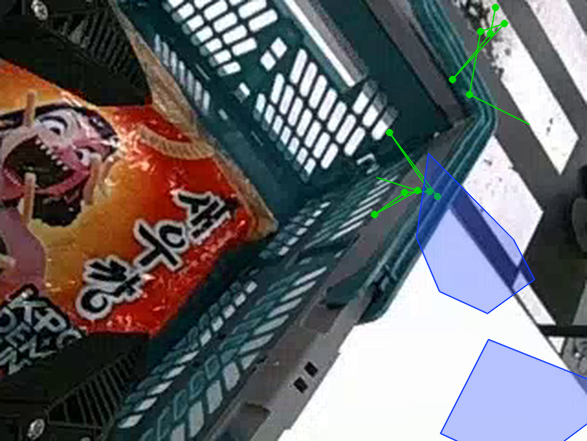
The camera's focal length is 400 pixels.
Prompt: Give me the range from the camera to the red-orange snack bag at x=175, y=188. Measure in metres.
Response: 0.214

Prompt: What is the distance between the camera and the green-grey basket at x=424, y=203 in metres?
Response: 0.149

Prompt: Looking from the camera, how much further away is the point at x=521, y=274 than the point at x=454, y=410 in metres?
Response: 1.376

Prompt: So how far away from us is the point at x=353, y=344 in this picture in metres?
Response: 0.308

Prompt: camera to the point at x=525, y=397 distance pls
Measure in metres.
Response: 0.400

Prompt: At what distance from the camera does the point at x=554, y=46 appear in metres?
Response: 2.364

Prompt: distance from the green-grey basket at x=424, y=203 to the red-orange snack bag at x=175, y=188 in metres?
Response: 0.130

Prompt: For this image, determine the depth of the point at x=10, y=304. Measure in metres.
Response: 0.168

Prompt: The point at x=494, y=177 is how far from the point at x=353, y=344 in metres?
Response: 1.714

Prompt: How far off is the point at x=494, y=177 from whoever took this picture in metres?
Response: 1.765

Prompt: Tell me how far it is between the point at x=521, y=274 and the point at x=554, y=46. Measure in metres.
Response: 1.556

